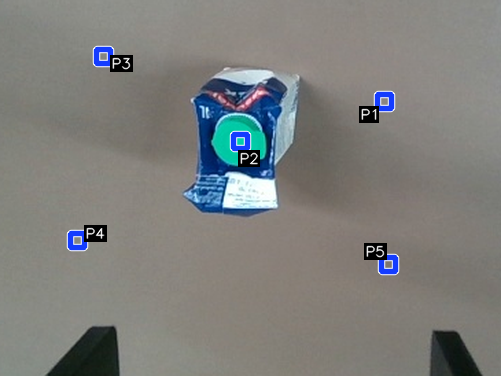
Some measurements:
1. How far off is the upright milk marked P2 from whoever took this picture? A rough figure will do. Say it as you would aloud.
Thirty-four centimetres.
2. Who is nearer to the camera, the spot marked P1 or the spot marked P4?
The spot marked P1.
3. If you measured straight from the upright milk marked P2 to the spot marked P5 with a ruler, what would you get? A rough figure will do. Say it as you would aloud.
Twenty-nine centimetres.
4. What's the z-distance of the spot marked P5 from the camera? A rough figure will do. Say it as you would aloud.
Fifty-six centimetres.
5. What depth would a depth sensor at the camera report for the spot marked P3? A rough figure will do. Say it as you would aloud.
Fifty-three centimetres.
